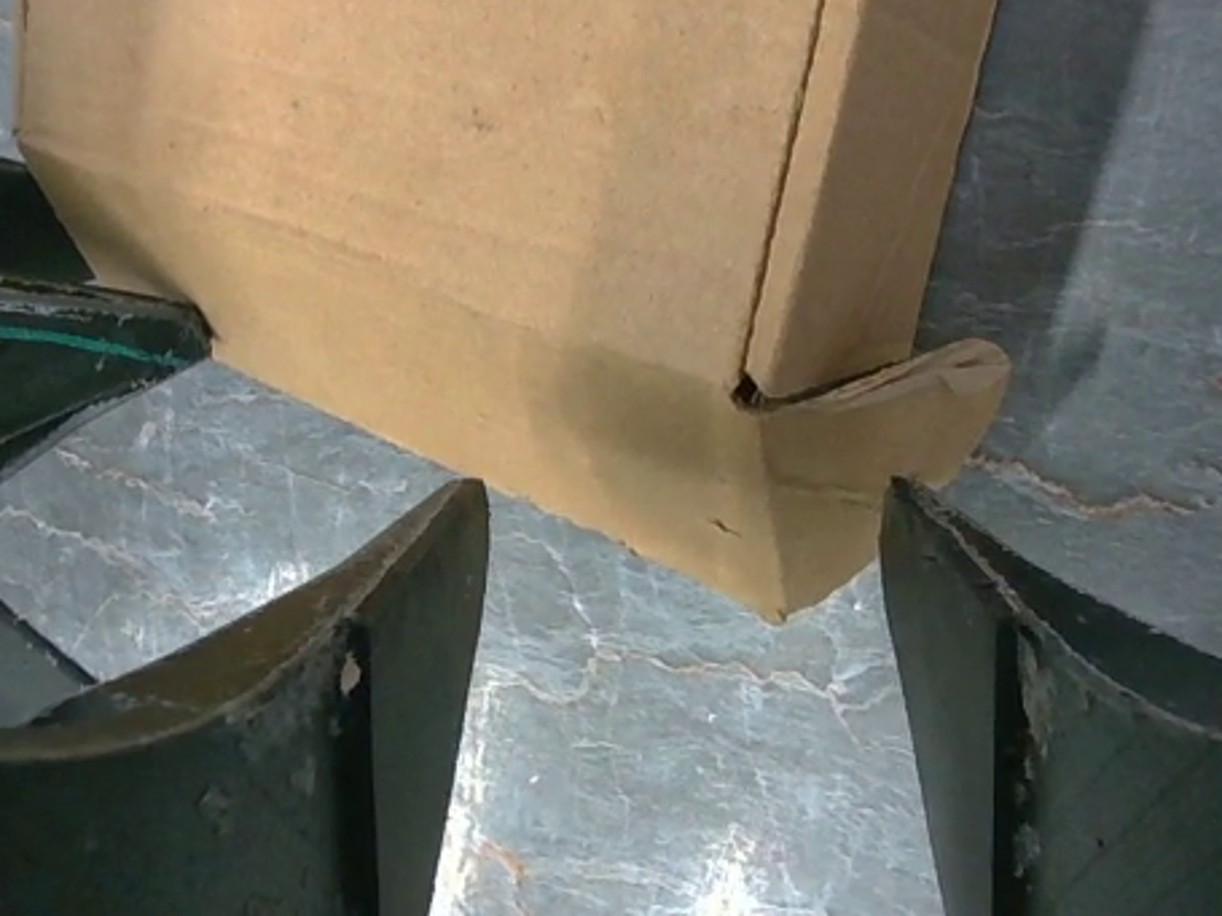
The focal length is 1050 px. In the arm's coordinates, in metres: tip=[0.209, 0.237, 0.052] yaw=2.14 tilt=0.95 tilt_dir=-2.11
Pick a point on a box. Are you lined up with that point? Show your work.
Box: at (525, 76)
Spot straight below the gripper: (680, 508)
Error right in the image ≈ -0.014 m
Error up in the image ≈ 0.059 m
Image right, in the arm's axes = (cos(yaw), sin(yaw)) = (cos(2.14), sin(2.14)) = (-0.539, 0.842)
Image up, in the arm's axes = (-sin(yaw), cos(yaw)) = (-0.842, -0.539)
Move = error right × image right + error up × image up = -0.014 × (-0.539, 0.842) + 0.059 × (-0.842, -0.539) = (-0.042, -0.044) m
Goal = tip + move = (0.209, 0.237) + (-0.042, -0.044) = (0.167, 0.193) m
Distance to move = √((-0.042)² + (-0.044)²) = 0.061 m
Lined up (within 0.02 m)? 0.061 ≥ 0.02, so no
